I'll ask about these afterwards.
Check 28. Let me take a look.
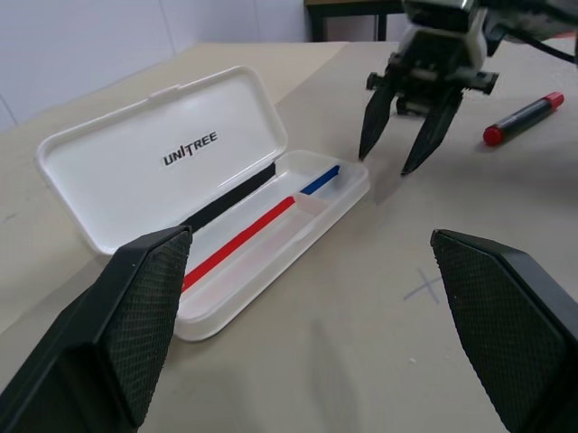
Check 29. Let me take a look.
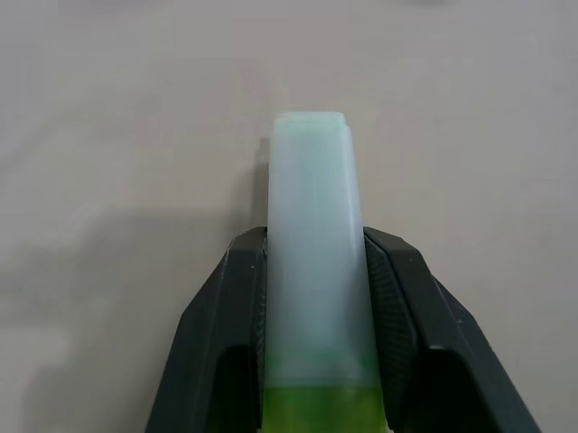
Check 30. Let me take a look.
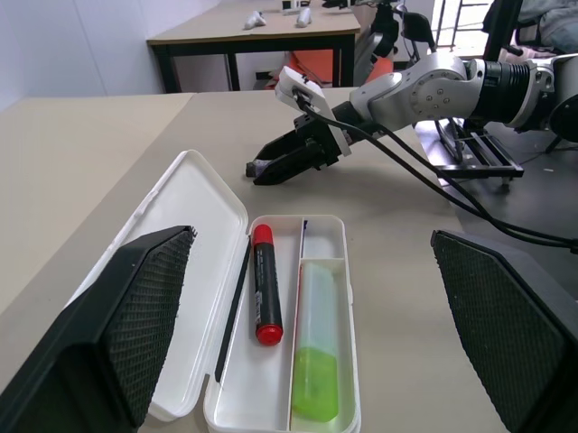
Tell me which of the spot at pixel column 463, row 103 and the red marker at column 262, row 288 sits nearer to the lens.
The red marker at column 262, row 288.
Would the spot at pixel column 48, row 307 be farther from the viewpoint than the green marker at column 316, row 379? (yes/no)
Yes.
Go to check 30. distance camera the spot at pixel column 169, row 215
~245 mm.
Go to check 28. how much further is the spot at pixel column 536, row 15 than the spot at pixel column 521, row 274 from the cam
~160 mm.
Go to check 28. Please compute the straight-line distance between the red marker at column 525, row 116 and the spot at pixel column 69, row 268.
~422 mm.
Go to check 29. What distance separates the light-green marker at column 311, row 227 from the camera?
~88 mm.
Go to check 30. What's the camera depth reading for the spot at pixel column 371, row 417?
~200 mm.
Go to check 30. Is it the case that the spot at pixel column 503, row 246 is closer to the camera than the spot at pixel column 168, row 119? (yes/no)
Yes.
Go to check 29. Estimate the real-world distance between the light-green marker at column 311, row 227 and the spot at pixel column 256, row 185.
~31 mm.
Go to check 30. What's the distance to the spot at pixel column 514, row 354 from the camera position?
~67 mm.
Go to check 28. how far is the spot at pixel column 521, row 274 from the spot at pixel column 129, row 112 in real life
~233 mm.
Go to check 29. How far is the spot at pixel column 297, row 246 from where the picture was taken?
~86 mm.
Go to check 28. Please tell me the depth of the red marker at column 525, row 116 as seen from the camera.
~340 mm.
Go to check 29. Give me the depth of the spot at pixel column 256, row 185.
~111 mm.
